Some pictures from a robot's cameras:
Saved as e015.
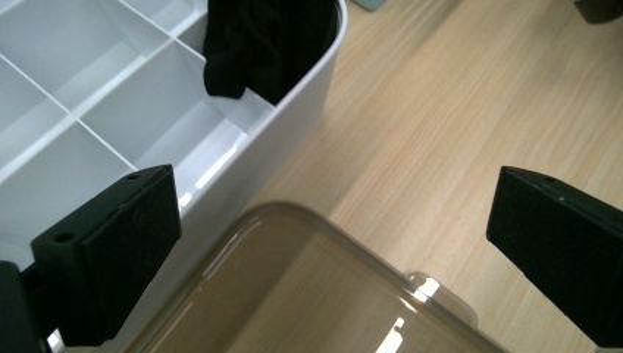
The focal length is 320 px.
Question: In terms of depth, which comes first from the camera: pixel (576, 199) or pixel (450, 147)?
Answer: pixel (576, 199)

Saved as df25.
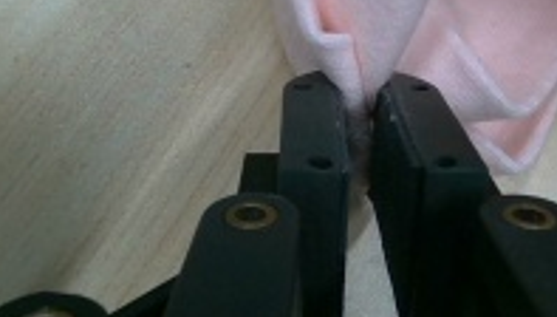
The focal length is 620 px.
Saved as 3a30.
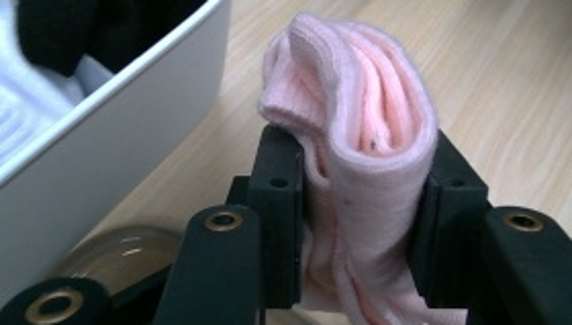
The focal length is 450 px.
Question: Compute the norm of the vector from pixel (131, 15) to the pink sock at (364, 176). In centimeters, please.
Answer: 9.4

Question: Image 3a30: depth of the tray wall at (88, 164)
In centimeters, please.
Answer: 13.3

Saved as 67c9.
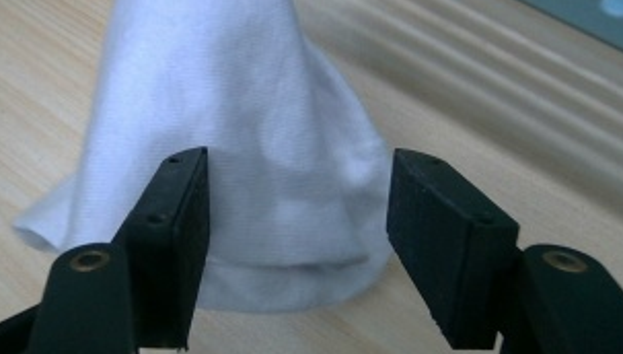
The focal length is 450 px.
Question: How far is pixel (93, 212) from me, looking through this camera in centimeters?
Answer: 9.4

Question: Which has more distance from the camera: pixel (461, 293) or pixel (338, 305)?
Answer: pixel (338, 305)

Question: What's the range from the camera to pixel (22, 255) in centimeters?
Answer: 16.6

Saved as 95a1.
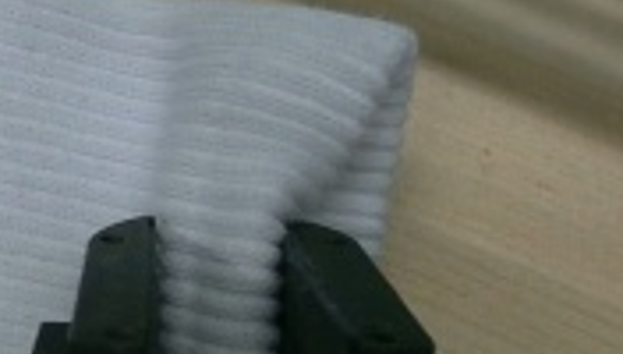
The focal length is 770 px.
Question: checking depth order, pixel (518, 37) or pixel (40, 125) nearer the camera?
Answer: pixel (40, 125)

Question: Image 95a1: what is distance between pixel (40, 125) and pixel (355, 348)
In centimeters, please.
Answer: 5.2

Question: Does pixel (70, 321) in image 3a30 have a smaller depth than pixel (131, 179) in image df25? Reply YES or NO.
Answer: YES

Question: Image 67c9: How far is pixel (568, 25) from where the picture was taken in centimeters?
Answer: 15.3

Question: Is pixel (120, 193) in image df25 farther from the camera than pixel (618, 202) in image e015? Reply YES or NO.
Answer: NO

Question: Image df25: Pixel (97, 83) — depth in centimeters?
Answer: 11.1

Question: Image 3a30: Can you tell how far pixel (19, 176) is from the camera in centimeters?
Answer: 10.7

